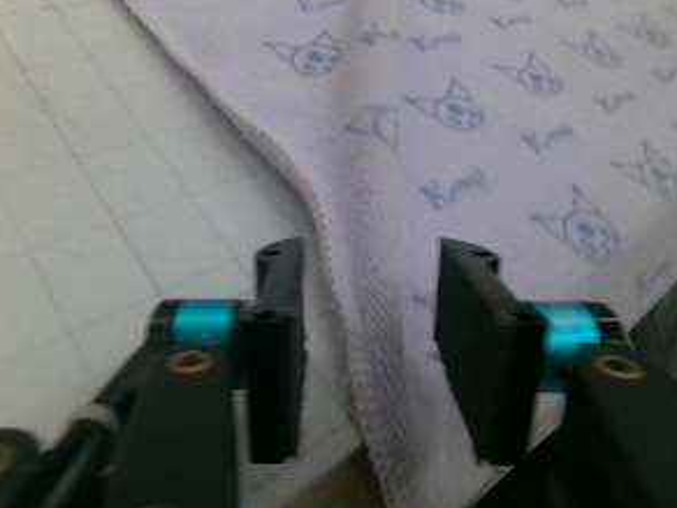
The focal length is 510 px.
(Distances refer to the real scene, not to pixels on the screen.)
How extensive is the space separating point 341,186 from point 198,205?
0.038 metres

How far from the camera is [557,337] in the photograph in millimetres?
77

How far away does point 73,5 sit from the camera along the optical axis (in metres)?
0.171

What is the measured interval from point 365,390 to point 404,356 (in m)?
0.013

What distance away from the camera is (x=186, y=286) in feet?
0.381

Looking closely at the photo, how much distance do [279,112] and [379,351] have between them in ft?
0.280

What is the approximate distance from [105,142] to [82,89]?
0.024m

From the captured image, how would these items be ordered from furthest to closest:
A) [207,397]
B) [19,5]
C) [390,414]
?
[19,5]
[390,414]
[207,397]

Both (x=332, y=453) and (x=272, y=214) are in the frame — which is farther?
(x=272, y=214)

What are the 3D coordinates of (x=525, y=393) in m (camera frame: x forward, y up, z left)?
(0.073, -0.020, -0.027)

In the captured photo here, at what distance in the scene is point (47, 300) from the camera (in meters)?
0.106

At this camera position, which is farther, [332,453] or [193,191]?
[193,191]

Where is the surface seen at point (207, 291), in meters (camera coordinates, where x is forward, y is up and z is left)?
(0.117, -0.009, 0.031)

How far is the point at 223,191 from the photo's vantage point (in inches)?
5.38

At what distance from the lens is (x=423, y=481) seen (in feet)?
0.287

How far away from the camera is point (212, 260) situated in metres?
0.122

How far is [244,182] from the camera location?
0.460 ft

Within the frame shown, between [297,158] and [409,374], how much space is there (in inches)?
2.47

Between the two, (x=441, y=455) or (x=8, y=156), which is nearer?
(x=441, y=455)

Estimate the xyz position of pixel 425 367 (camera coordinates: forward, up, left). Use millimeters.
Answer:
(100, -23, -17)

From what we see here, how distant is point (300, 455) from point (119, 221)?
0.232 ft

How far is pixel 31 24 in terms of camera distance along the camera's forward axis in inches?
6.30

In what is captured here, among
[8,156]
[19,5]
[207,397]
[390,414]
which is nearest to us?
[207,397]
